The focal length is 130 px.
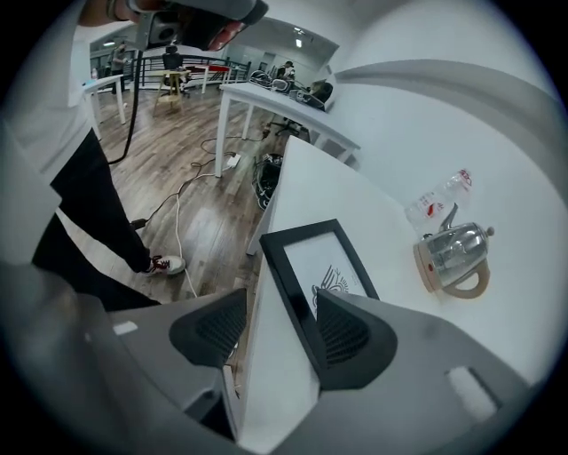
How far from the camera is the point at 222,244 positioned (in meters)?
0.851

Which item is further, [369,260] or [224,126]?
[224,126]

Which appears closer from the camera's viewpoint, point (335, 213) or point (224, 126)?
point (335, 213)

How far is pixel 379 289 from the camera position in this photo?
0.178 metres

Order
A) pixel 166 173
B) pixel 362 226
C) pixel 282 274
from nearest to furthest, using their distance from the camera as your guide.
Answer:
pixel 282 274
pixel 362 226
pixel 166 173

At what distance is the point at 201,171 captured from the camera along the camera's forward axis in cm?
113.3

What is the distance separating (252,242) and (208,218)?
44.8 centimetres

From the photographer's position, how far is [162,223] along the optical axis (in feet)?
2.487

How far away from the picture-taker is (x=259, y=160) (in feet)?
5.189

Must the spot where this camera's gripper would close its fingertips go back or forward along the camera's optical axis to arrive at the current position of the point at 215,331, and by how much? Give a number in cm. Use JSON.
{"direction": "back", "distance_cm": 5.0}

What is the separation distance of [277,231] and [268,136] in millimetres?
2502

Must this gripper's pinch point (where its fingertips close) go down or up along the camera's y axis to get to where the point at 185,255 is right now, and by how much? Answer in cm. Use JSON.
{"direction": "down", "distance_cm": 14.7}

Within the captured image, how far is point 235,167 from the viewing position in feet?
4.422

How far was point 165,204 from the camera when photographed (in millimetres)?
832

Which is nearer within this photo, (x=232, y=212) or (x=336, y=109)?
(x=232, y=212)

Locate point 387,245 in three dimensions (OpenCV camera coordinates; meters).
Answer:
(0.230, 0.049, 0.249)

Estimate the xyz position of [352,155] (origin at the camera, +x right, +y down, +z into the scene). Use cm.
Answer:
(62.7, -61.7, 104.5)

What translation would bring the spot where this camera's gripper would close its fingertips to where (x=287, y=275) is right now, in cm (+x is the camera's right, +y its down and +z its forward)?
(1.1, -0.5, 1.2)

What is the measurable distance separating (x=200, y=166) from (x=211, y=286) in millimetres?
1134

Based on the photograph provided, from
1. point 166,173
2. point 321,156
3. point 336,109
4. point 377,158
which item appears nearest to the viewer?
point 321,156

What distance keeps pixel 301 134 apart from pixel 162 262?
3.262 m

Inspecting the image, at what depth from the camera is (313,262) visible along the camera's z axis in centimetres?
13.7

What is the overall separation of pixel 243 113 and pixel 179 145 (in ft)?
6.687

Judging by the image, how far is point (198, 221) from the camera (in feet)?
2.865

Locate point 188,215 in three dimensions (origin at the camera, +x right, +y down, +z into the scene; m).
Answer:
(-0.697, -0.060, 0.867)

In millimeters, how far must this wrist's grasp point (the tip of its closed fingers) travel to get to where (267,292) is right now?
16

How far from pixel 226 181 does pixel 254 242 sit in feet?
2.531
